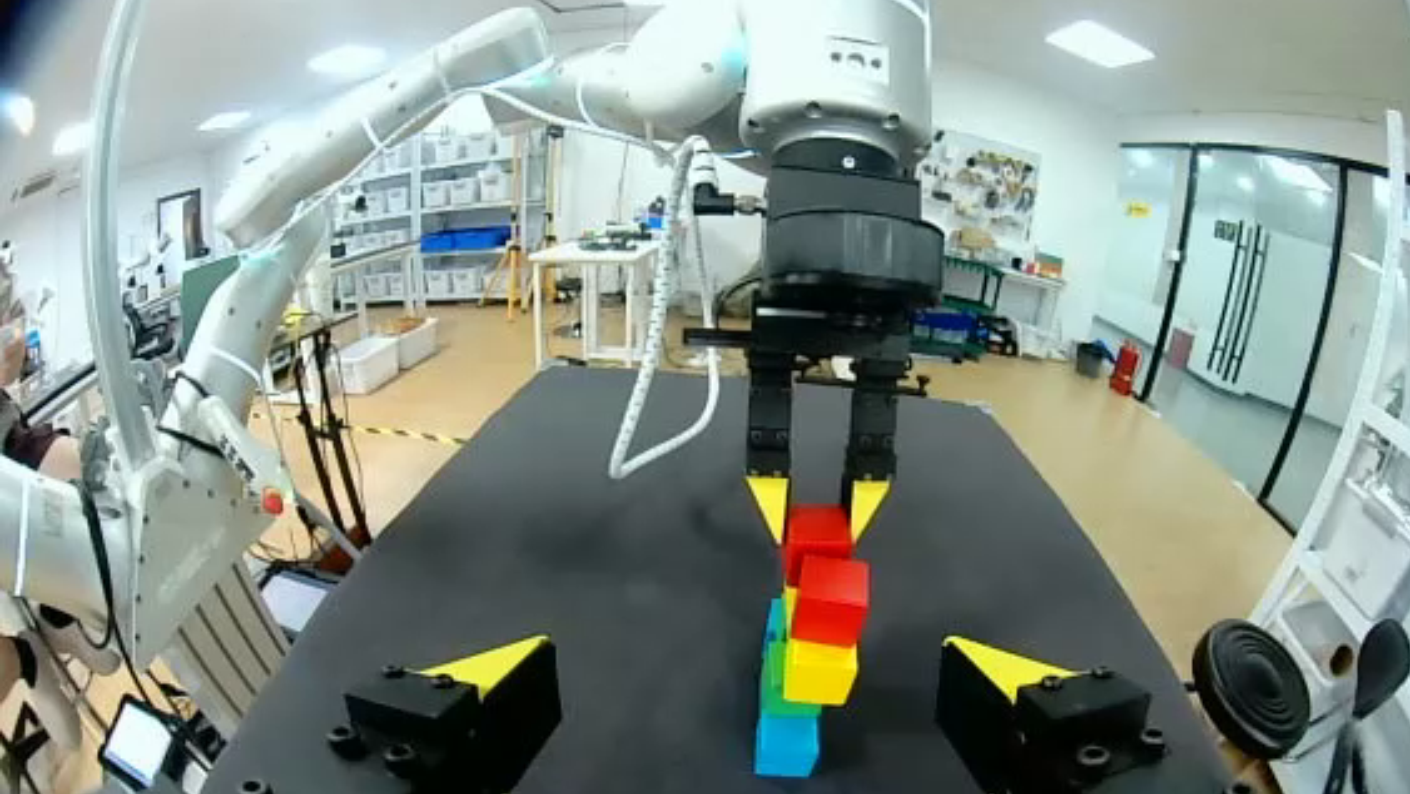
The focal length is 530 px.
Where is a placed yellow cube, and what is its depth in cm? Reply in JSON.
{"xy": [820, 672], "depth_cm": 22.5}
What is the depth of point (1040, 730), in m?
0.06
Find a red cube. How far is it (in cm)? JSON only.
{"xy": [832, 592], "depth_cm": 22.3}
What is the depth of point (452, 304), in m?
4.11
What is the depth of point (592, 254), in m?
2.15
